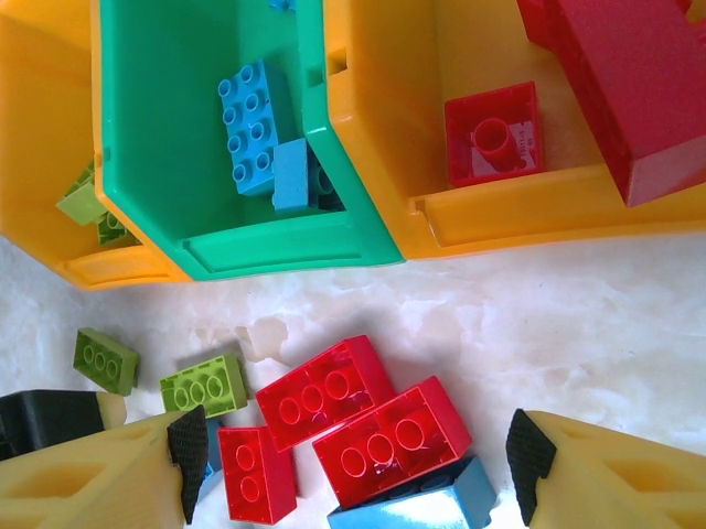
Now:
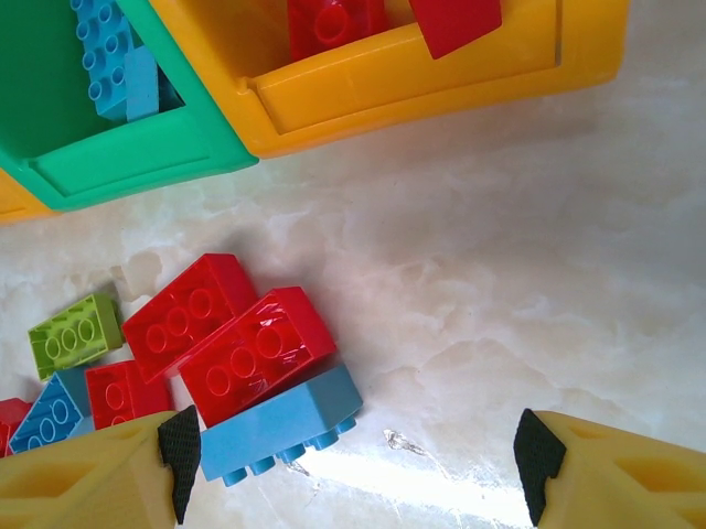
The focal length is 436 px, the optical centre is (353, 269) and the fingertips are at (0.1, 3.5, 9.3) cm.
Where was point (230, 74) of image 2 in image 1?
[401, 196]
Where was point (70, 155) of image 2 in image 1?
[220, 240]
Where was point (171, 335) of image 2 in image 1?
[305, 410]
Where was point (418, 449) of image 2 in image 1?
out of view
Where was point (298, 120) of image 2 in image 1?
[459, 236]
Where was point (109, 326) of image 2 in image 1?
[236, 386]
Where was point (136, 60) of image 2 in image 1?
[285, 155]
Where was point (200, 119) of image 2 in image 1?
[359, 226]
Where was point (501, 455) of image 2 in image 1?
out of view
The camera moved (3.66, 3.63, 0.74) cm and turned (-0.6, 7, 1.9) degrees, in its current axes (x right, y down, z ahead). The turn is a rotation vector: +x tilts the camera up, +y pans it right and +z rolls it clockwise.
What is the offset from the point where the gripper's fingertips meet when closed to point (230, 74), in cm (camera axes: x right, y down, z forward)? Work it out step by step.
In image 1: (401, 196)
Lens distortion: small
Without the rotation = (401, 196) rotated by (0.6, -7, -1.9) degrees = (345, 191)
Disparity in y = 191 - 74 = 117 px
Pixels from centre = 191 - 269 = -78 px
Depth = (focal length * move down - pixels from centre * move ahead) / disparity = (436 * 3.63 - (-78) * 0.74) / 117 = (1582.68 - (-57.72)) / 117 = 1640.4 / 117 = 14.0 cm
Right of the camera = (x - centre x) * depth / focal length = (230 - 353) * 14.0 / 436 = -3.9 cm
Down from the camera = (y - centre y) * depth / focal length = (74 - 269) * 14.0 / 436 = -6.3 cm
Offset = (right, down, depth) - fingertips = (-3.9, -6.3, 14.0) - (0.1, 3.5, 9.3) = (-4.0, -9.8, 4.7) cm
Would the fingertips close on that exact spot? no
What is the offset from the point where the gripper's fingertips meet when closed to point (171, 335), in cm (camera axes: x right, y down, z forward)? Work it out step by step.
In image 1: (305, 410)
Lens distortion: small
Without the rotation = (305, 410) rotated by (0.6, -7, -1.9) degrees = (255, 410)
Disparity in x = 255 - 171 = 84 px
Pixels from centre = 255 - 353 = -98 px
Depth = (focal length * move right - pixels from centre * move ahead) / disparity = (436 * 3.66 - (-98) * 0.74) / 84 = (1595.76 - (-72.52)) / 84 = 1668.28 / 84 = 19.9 cm
Right of the camera = (x - centre x) * depth / focal length = (171 - 353) * 19.9 / 436 = -8.3 cm
Down from the camera = (y - centre y) * depth / focal length = (335 - 269) * 19.9 / 436 = 3.0 cm
Offset = (right, down, depth) - fingertips = (-8.3, 3.0, 19.9) - (0.1, 3.5, 9.3) = (-8.4, -0.5, 10.6) cm
Would the fingertips close on that exact spot? no
